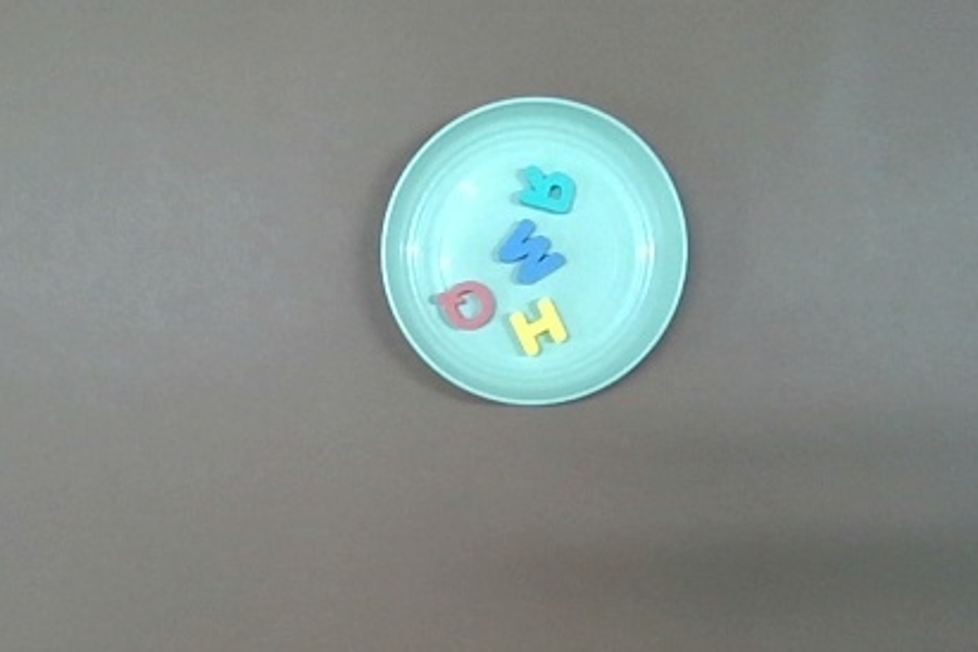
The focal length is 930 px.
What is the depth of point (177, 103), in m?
0.63
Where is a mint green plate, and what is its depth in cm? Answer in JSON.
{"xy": [560, 165], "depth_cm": 61.5}
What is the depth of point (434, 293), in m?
0.62
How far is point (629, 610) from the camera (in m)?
0.65
